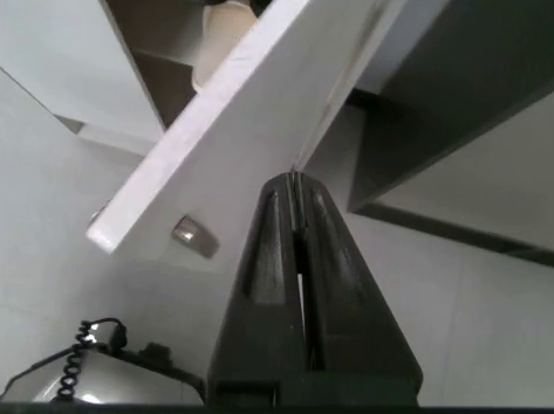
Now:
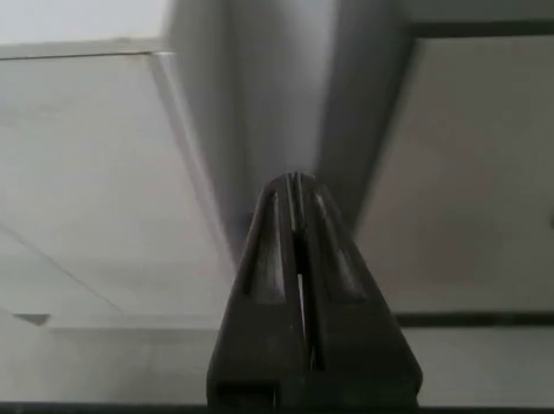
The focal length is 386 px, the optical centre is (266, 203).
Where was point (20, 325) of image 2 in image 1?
[58, 129]
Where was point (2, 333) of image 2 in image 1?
[35, 132]
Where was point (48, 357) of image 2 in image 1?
[80, 167]
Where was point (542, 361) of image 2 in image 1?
[534, 295]
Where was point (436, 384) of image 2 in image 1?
[436, 288]
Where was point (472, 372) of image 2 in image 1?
[471, 287]
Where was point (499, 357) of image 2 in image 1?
[499, 281]
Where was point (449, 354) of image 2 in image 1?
[456, 268]
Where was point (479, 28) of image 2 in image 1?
out of view
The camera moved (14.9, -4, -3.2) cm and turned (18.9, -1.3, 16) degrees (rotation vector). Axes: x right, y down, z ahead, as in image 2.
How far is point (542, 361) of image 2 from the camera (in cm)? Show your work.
In image 1: (534, 295)
Lens distortion: small
Corrected for the turn = (534, 295) rotated by (-18.9, 1.3, -16) degrees = (614, 352)
Shift in x = 614 - 542 = 72 px
Pixels from centre = 614 - 266 = 348 px
Depth = (focal length * move right - pixels from centre * move ahead) / shift = (386 * 14.9 - 348 * (-3.2)) / 72 = (5751.4 - (-1113.6)) / 72 = 6865 / 72 = 95.3 cm
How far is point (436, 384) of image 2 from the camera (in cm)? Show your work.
In image 1: (436, 288)
Lens distortion: small
Corrected for the turn = (436, 288) rotated by (-18.9, 1.3, -16) degrees = (506, 376)
Shift in x = 506 - 436 = 70 px
Pixels from centre = 506 - 266 = 240 px
Depth = (focal length * move right - pixels from centre * move ahead) / shift = (386 * 14.9 - 240 * (-3.2)) / 70 = (5751.4 - (-768)) / 70 = 6519.4 / 70 = 93.1 cm
